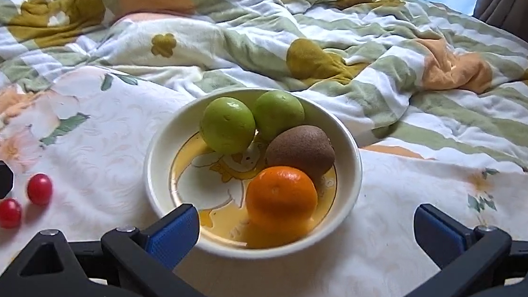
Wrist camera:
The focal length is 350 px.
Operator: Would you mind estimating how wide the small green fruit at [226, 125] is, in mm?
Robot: 52 mm
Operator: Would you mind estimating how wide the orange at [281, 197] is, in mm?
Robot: 57 mm
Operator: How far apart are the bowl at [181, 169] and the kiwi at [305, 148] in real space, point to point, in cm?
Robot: 12.0 cm
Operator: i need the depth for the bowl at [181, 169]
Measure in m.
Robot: 0.321 m
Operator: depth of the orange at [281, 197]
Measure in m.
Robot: 0.262 m
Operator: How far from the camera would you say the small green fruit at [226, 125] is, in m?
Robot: 0.313 m
